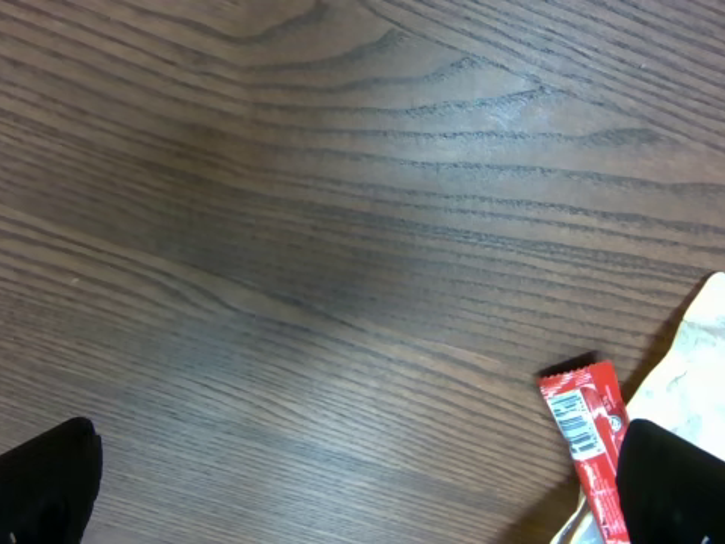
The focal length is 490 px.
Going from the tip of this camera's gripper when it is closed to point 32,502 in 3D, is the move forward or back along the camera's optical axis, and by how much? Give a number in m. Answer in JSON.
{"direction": "back", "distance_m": 0.024}

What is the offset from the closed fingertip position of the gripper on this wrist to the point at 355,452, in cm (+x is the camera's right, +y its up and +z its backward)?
(-0.1, -5.7, -15.3)

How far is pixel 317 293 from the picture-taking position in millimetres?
223

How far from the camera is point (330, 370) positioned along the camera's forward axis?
9.23 inches

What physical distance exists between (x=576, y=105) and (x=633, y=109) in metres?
0.02

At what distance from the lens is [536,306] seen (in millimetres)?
227

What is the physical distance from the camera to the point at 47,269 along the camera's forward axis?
8.56 inches

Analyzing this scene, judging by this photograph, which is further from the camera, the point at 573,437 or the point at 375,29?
the point at 573,437

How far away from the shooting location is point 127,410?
0.24 meters

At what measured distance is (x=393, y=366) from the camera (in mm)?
234

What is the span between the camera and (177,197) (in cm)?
20.9

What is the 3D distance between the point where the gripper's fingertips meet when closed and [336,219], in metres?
0.13

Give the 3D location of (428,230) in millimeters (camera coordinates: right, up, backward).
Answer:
(29, 18, -216)

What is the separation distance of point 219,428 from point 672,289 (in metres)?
0.23

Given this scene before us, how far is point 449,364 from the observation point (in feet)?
0.77

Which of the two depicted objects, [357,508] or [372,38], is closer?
[372,38]

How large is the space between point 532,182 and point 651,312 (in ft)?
0.28

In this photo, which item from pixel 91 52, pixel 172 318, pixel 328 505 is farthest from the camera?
pixel 328 505

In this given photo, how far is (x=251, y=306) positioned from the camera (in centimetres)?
22.4

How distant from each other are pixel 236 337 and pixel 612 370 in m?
0.17

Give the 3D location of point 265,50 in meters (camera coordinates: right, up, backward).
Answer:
(-0.039, 0.088, -0.194)

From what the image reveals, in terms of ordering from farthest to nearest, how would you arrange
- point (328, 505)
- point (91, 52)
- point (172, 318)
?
point (328, 505)
point (172, 318)
point (91, 52)

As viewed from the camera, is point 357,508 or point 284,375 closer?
point 284,375

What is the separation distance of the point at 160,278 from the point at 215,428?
0.263 feet

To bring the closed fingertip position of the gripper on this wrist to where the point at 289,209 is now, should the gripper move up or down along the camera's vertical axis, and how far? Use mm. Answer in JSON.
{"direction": "up", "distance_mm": 61}

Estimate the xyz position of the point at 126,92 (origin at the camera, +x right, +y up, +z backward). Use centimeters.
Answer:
(-9.6, 7.3, -19.7)

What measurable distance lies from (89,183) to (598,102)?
0.710ft
